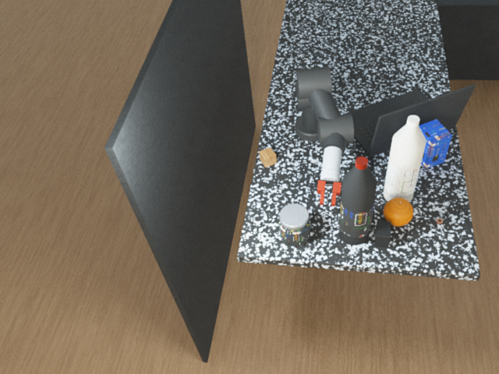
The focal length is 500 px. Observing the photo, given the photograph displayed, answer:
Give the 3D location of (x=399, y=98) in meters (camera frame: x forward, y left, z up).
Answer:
(1.787, -0.541, 0.319)

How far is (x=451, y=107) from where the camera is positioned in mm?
1561

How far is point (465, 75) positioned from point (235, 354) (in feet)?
7.360

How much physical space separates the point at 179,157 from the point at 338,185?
0.529m

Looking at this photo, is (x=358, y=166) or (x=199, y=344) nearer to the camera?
(x=358, y=166)

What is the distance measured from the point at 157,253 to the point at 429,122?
92.8 centimetres

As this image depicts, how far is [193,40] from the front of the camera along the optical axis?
170.4 cm

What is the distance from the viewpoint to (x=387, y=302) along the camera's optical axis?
2.246m

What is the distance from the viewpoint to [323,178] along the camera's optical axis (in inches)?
56.69

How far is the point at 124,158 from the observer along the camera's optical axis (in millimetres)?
1198

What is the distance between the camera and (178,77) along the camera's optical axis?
1.569 metres

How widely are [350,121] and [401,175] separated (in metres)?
0.223

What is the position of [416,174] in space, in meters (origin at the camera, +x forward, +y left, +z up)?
(1.408, -0.475, 0.037)

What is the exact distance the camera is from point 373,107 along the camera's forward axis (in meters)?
1.769

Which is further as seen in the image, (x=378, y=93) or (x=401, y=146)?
(x=378, y=93)

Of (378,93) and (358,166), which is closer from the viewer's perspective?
(358,166)

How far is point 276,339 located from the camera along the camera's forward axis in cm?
218.7
